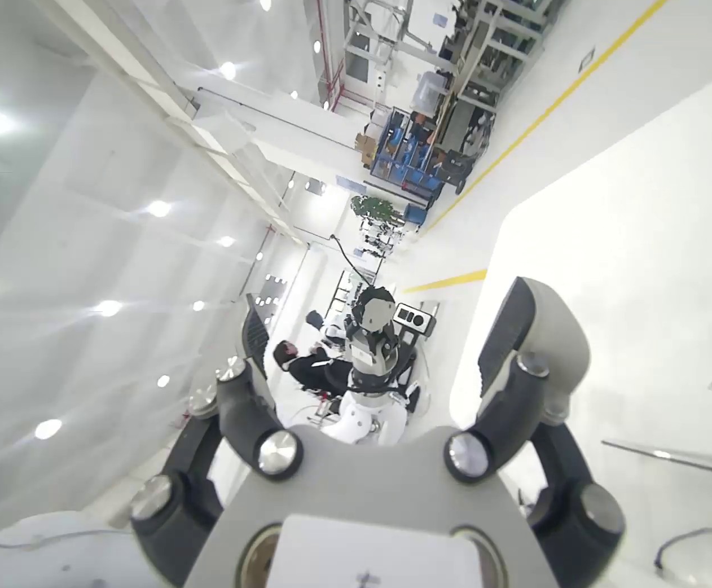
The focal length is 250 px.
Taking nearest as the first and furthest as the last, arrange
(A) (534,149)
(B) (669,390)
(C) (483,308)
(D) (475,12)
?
(B) (669,390)
(C) (483,308)
(A) (534,149)
(D) (475,12)

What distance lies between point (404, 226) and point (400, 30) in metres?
3.429

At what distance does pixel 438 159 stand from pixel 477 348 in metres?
4.503

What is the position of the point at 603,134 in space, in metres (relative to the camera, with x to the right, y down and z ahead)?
(1.460, -0.944, 1.288)

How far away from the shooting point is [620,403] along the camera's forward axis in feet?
0.905

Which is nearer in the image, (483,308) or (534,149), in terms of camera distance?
(483,308)

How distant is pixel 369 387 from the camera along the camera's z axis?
14.24 inches

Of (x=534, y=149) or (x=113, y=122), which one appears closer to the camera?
(x=534, y=149)

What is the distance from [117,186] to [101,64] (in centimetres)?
173.2

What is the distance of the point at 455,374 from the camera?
2.095m

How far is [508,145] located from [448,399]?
2.689 meters

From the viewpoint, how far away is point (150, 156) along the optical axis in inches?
190.04

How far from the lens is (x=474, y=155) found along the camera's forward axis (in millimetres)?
3402

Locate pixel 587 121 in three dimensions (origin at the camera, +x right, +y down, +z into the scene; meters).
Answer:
(1.536, -1.146, 1.453)

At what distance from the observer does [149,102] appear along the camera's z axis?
4432mm

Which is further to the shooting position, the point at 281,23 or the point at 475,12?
the point at 281,23

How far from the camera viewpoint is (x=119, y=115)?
4230mm

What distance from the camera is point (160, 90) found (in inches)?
159.05

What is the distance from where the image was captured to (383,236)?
6736 mm

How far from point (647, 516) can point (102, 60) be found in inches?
247.00

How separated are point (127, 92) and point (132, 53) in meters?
0.907

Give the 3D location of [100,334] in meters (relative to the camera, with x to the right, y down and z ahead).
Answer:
(-4.367, 0.664, 4.819)

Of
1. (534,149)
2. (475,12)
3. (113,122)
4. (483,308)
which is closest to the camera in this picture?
(483,308)
